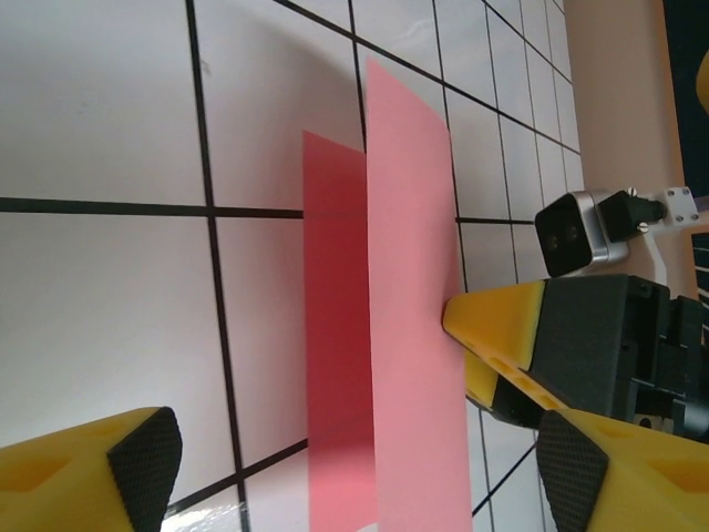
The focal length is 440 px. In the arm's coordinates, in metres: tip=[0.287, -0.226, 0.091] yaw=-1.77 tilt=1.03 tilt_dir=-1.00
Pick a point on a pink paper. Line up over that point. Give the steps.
Pink paper: at (417, 362)
Going straight down, the gripper lands at: (168, 398)
Gap right in the image: about 0.073 m
Gap up in the image: about 0.012 m
Image right, in the arm's axes = (cos(yaw), sin(yaw)) = (cos(-1.77), sin(-1.77)) = (-0.198, -0.980)
Image up, in the arm's axes = (-sin(yaw), cos(yaw)) = (0.980, -0.198)
Move = gap right * image right + gap up * image up = 0.073 * (-0.198, -0.980) + 0.012 * (0.980, -0.198) = (-0.003, -0.074) m
New position = tip + move = (0.287, -0.226) + (-0.003, -0.074) = (0.284, -0.300) m
Length of the move = sqrt((-0.003)^2 + (-0.074)^2) = 0.074 m
Lined up to begin with (within 0.02 m)? 0.074 >= 0.02, so no
